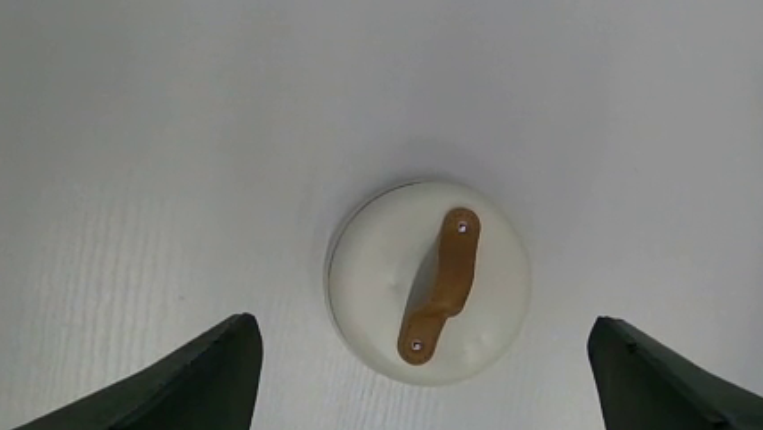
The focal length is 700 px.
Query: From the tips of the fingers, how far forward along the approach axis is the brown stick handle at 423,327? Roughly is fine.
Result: In the pointing direction, the distance still to close between the jaws and the brown stick handle at 423,327 is 0.11 meters.
